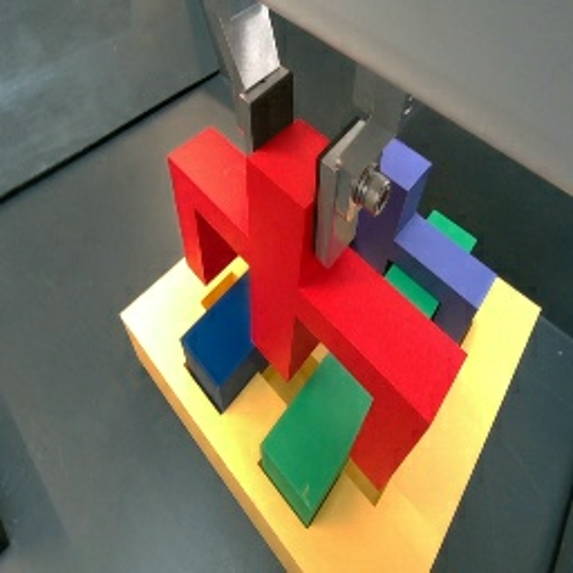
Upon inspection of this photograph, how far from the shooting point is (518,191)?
31.3 centimetres

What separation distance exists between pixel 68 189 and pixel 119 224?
81mm

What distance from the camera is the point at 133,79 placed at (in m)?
0.452

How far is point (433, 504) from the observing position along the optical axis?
0.662 feet

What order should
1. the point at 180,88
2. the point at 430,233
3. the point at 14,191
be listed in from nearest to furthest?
1. the point at 430,233
2. the point at 14,191
3. the point at 180,88

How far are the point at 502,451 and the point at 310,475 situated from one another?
185mm

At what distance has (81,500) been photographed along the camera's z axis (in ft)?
0.805

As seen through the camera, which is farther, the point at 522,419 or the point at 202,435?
the point at 522,419

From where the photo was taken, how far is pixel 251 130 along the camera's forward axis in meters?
0.126

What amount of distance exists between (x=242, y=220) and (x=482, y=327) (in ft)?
0.666

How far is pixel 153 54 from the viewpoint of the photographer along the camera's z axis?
0.466 metres

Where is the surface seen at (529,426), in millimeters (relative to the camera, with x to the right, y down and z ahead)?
(203, 86, 282)

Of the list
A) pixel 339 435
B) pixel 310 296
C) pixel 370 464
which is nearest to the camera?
pixel 310 296

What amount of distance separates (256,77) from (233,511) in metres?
0.215

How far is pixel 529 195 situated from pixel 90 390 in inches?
15.65

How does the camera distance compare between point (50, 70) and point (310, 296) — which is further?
point (50, 70)

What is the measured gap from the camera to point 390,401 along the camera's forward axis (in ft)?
0.430

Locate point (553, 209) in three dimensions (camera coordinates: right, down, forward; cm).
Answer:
(23.6, -5.0, 29.9)

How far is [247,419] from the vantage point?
22.3 centimetres

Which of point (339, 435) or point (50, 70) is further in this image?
point (50, 70)

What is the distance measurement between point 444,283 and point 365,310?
0.113m

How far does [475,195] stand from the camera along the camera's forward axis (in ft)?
1.114

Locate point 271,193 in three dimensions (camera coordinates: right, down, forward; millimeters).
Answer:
(-3, -26, 128)
